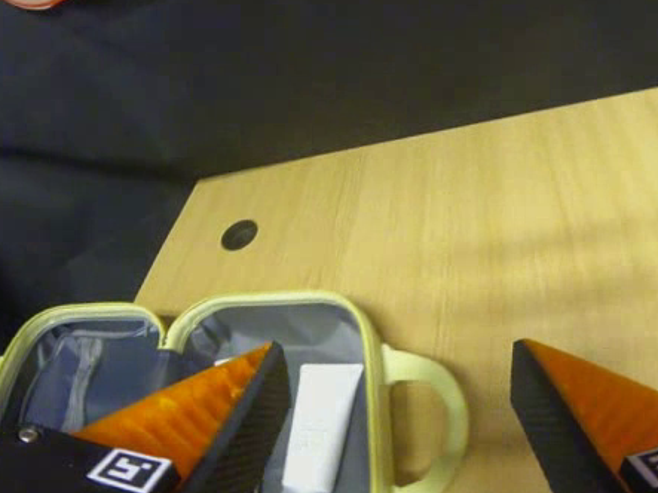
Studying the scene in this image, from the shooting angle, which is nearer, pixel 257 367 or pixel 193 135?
pixel 257 367

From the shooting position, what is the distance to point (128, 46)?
0.47 metres

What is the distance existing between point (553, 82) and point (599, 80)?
0.181 ft

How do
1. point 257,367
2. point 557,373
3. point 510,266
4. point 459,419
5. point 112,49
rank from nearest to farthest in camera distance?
point 557,373
point 257,367
point 459,419
point 510,266
point 112,49

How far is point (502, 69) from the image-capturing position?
1.455 ft

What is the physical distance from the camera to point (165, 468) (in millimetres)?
87

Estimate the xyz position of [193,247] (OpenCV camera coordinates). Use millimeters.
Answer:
(-189, 7, 655)

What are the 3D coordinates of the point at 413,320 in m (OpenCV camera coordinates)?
(0.077, 0.080, 0.440)

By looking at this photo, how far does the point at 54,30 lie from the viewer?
45.5 cm

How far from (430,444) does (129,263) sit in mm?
640

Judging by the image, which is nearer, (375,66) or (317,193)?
(375,66)

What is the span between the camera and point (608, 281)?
0.37 meters

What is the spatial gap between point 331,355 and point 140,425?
1.070 ft

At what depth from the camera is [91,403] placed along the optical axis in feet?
1.52

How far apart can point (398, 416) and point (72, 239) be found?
0.65m

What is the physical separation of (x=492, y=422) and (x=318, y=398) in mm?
139

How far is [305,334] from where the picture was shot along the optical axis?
0.44 metres

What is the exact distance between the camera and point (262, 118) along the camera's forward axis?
56.7cm

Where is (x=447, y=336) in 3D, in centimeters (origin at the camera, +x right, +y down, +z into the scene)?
(10.2, 9.4, 41.3)

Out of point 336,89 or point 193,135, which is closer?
point 336,89

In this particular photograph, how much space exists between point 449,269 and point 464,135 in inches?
8.43

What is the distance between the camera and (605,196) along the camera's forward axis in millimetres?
417

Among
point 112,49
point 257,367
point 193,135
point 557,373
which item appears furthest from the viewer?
point 193,135
